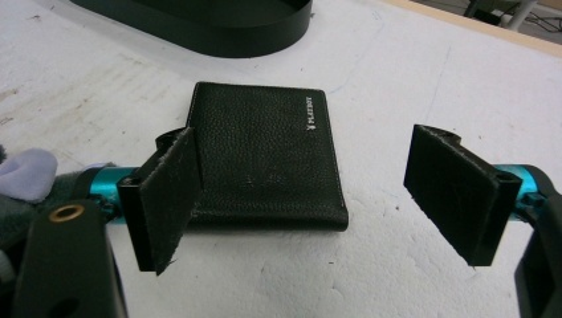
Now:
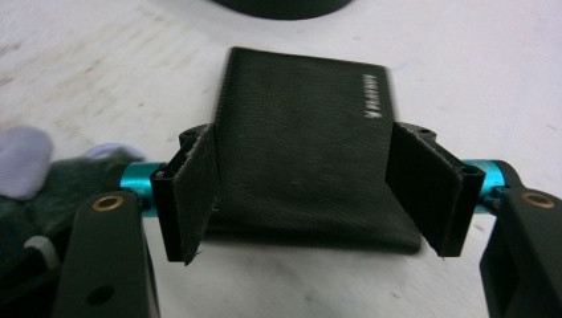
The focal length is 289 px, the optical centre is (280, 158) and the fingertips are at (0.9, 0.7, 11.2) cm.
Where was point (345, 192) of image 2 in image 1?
[289, 187]
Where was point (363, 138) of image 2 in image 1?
[303, 145]
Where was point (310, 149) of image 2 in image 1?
[260, 156]
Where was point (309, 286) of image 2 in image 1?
[263, 261]
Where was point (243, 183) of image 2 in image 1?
[208, 184]
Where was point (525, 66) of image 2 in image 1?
[436, 84]
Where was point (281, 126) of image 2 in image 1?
[237, 140]
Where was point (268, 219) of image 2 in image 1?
[228, 209]
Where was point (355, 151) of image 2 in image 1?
[297, 155]
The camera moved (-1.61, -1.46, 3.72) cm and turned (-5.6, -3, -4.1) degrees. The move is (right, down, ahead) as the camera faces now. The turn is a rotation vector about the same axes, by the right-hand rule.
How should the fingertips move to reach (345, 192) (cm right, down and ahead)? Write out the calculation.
In image 1: (289, 187)
Lens distortion: small
With the camera's turn undone = (289, 187) rotated by (5.6, 3, 4.1) degrees = (303, 160)
Parallax in x = 303 - 345 = -42 px
Pixels from centre = 303 - 280 = 23 px
Depth = (focal length × move right - pixels from centre × move ahead) / parallax = (289 × (-1.61) - 23 × 3.72) / (-42) = (-465.29 - 85.56) / (-42) = -550.85 / (-42) = 13.1 cm
Right of the camera = (x - centre x) × depth / focal length = (345 - 280) × 13.1 / 289 = 2.9 cm
Down from the camera = (y - centre y) × depth / focal length = (192 - 158) × 13.1 / 289 = 1.5 cm
From the fingertips = (right, down, depth) - fingertips = (2.9, 1.5, 13.1) - (0.9, 0.7, 11.2) = (2.0, 0.8, 1.9) cm
Between the fingers? maybe
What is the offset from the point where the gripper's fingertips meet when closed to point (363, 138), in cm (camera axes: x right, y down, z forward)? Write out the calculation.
In image 1: (303, 145)
Lens distortion: small
With the camera's turn undone = (303, 145) rotated by (5.6, 3, 4.1) degrees = (320, 119)
Parallax in x = 320 - 363 = -43 px
Pixels from centre = 320 - 280 = 40 px
Depth = (focal length × move right - pixels from centre × move ahead) / parallax = (289 × (-1.61) - 40 × 3.72) / (-43) = (-465.29 - 148.8) / (-43) = -614.09 / (-43) = 14.3 cm
Right of the camera = (x - centre x) × depth / focal length = (363 - 280) × 14.3 / 289 = 4.1 cm
Down from the camera = (y - centre y) × depth / focal length = (138 - 158) × 14.3 / 289 = -1.0 cm
From the fingertips = (right, down, depth) - fingertips = (4.1, -1.0, 14.3) - (0.9, 0.7, 11.2) = (3.2, -1.7, 3.1) cm
Between the fingers? no
